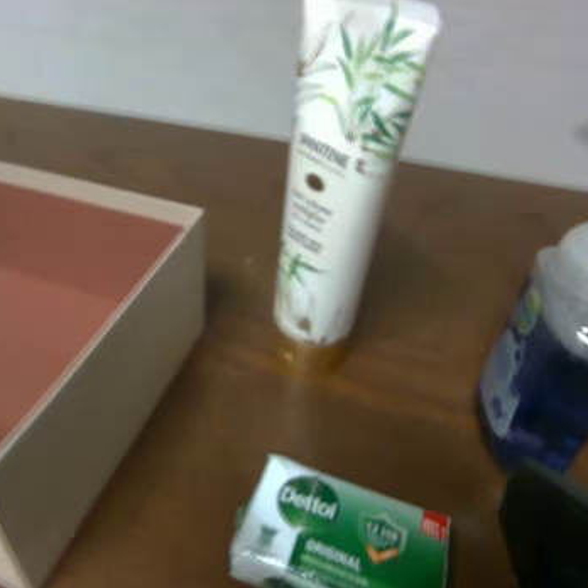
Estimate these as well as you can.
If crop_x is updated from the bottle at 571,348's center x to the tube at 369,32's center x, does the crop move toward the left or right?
Left
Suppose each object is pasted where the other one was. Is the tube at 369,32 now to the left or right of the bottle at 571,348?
Right
